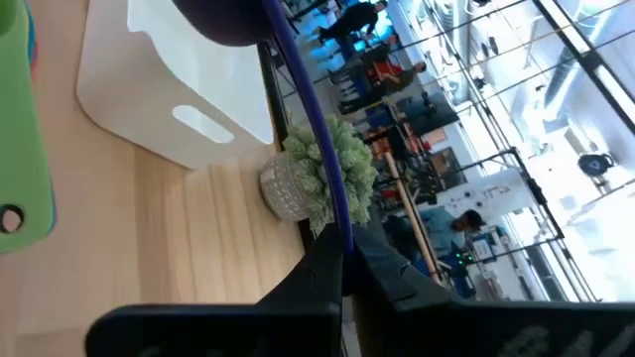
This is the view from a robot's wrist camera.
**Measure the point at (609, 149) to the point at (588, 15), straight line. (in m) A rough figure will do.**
Looks like 1.3 meters.

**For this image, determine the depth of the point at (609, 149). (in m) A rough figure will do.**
It's roughly 3.1 meters from the lens.

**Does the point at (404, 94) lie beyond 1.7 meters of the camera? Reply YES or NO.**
YES

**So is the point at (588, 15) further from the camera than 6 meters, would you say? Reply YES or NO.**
NO

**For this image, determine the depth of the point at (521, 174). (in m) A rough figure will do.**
The depth is 3.2 meters.

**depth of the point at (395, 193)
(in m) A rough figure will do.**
Maybe 2.8 meters.

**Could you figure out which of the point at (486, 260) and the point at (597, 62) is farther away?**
The point at (486, 260), it's more distant.

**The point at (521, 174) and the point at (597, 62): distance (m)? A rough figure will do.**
1.1 meters or so.

